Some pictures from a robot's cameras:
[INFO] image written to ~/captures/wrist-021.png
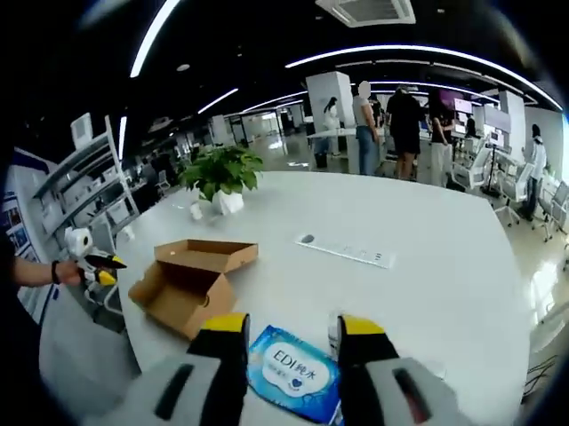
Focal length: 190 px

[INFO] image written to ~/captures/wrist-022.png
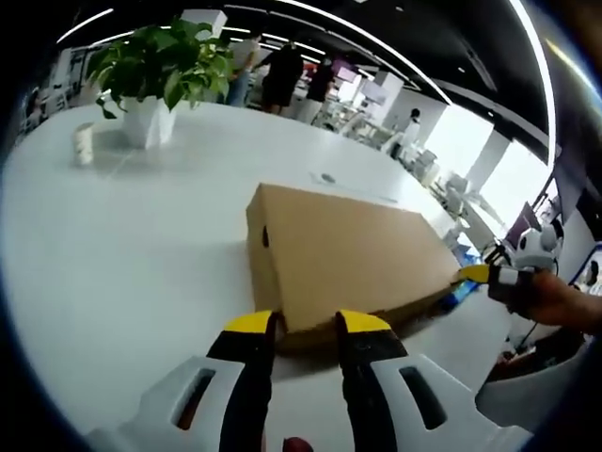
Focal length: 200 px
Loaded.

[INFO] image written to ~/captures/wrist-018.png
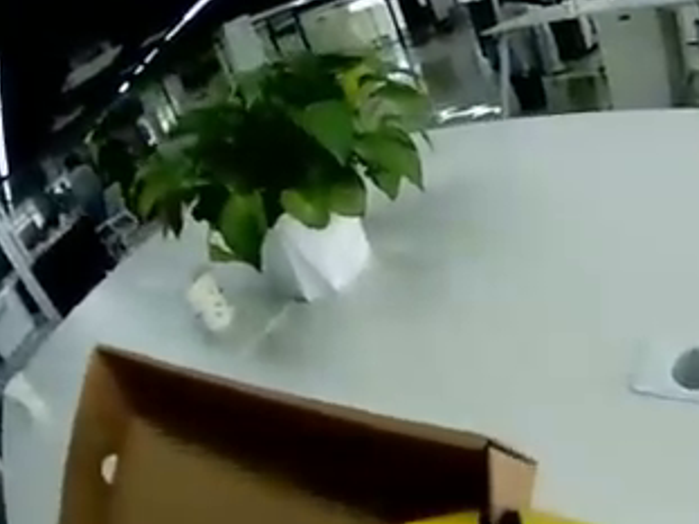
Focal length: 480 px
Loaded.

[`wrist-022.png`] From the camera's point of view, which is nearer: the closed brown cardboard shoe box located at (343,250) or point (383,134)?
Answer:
closed brown cardboard shoe box located at (343,250)
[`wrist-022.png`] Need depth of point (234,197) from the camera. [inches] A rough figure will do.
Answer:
13
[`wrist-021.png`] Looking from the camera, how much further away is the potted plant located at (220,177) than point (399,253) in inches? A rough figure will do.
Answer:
11
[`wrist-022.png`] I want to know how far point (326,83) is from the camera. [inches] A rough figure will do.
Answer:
89
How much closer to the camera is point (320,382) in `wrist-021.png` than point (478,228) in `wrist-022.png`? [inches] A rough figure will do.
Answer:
60
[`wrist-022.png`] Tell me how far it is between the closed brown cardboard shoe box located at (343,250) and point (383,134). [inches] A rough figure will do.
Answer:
131
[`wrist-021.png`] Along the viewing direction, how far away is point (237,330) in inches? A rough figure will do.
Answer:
3
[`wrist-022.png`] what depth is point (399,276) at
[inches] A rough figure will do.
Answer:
7
